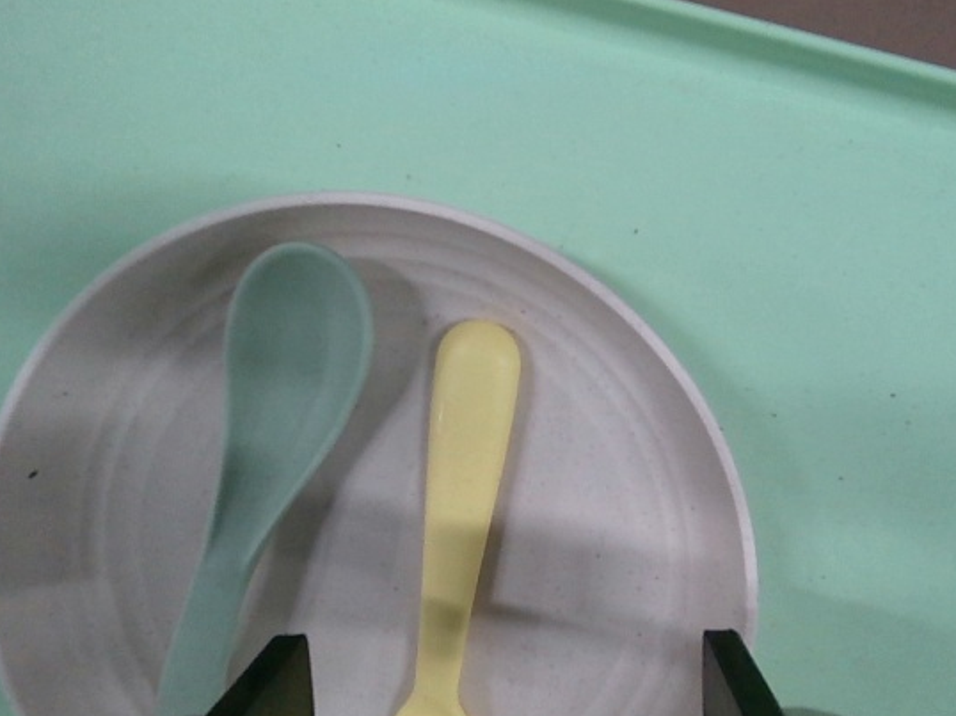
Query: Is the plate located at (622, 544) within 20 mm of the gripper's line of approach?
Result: No
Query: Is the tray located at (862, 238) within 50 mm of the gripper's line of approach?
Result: No
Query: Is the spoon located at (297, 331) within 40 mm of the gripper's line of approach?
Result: No
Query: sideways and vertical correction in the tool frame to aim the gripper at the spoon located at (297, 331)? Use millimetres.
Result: Move the gripper 53 mm left and 75 mm up.
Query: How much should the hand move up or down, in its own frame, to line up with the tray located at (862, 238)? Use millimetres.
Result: The gripper's vertical error to the tray located at (862, 238), expressed in its own frame, is 98 mm up.
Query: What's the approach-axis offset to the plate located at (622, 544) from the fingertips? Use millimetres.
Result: 27 mm along the approach axis.
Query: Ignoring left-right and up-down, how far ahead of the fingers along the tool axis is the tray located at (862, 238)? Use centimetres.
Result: Something like 2.2 cm.
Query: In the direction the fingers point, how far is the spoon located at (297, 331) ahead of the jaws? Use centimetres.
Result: 1.8 cm in the pointing direction.
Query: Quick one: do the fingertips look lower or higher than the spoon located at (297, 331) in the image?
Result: The fingertips are lower in the image.
